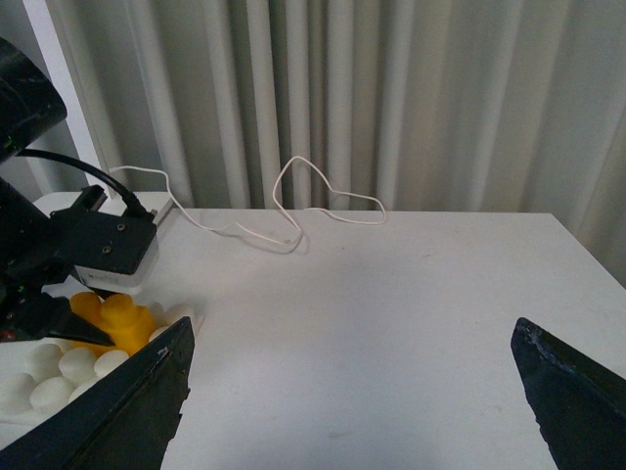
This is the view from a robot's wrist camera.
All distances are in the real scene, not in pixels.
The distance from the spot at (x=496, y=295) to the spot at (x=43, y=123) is 42.1 cm.
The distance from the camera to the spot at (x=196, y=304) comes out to 41.0 cm.
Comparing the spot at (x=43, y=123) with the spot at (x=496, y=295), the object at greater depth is the spot at (x=496, y=295).
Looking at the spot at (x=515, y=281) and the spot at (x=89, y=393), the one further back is the spot at (x=515, y=281).
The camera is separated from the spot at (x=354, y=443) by 28.0 cm.
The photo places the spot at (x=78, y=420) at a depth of 6.5 cm.
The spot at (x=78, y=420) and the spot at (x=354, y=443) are 25.4 cm apart.
